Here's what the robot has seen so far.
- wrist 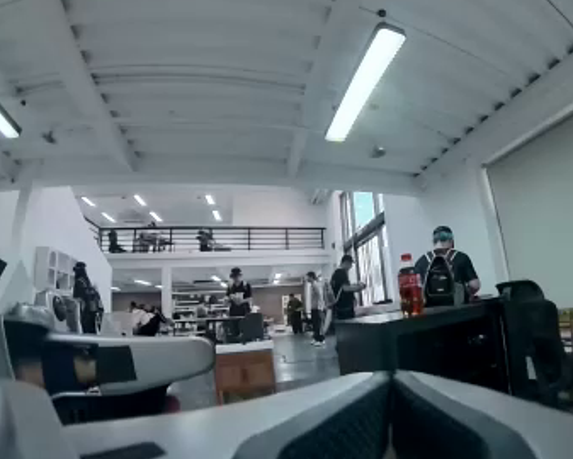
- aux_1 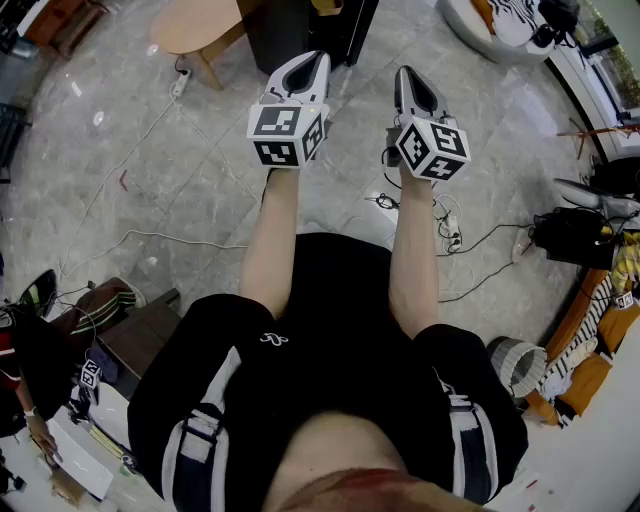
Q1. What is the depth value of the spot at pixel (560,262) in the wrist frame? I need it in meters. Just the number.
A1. 1.4

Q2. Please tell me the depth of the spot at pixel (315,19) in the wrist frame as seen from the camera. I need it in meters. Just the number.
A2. 1.5

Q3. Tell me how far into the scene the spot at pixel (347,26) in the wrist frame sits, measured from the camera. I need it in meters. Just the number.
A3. 1.5

